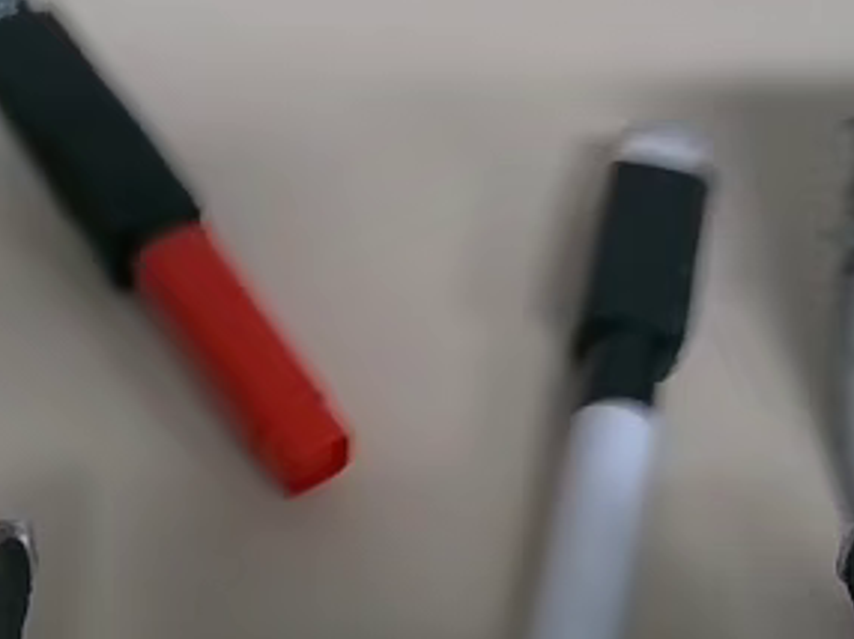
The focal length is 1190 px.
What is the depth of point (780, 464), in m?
0.124
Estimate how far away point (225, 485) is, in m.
0.125
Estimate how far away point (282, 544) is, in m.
0.121
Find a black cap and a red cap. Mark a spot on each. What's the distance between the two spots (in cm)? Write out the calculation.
Black cap: at (643, 270), depth ~ 13.0 cm
Red cap: at (243, 359), depth ~ 12.3 cm
Difference across the image ~ 4.5 cm
Depth difference = 13.0 - 12.3 = 0.7 cm
Total distance = sqrt(difference across the image**2 + depth difference**2) = sqrt(4.5**2 + 0.7**2) = 4.6 cm
